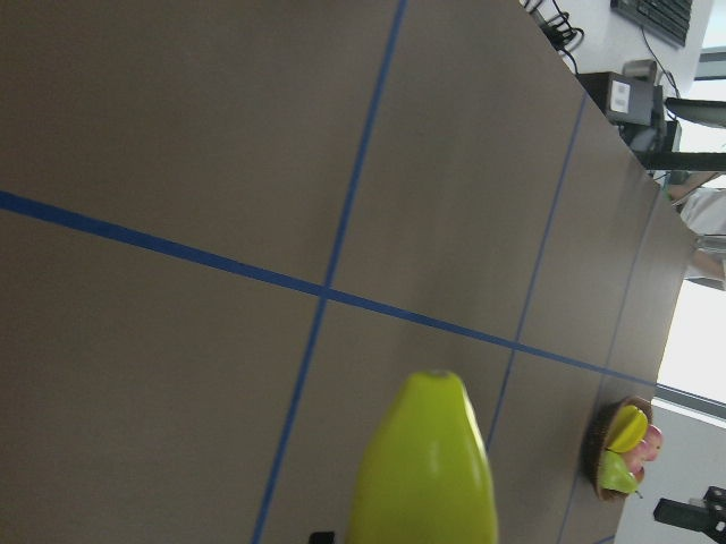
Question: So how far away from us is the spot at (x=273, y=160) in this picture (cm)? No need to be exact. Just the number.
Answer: 43

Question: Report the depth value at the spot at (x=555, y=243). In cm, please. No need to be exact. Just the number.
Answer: 81

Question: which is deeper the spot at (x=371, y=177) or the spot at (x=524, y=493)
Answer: spot at (x=524, y=493)

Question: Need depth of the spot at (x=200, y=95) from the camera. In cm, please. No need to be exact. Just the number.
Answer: 38

